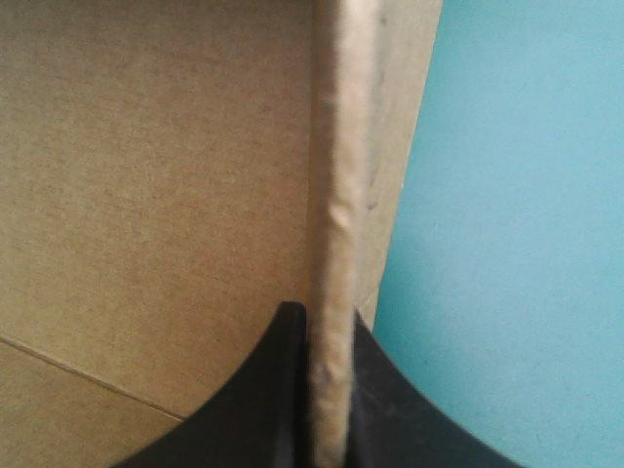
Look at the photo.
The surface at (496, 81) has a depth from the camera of 40.1 centimetres.
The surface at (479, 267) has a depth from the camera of 36.0 centimetres.
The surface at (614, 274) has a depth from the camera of 33.9 centimetres.
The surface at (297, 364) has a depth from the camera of 9.3 centimetres.
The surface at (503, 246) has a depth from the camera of 36.1 centimetres.
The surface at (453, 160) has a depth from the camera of 38.9 centimetres.
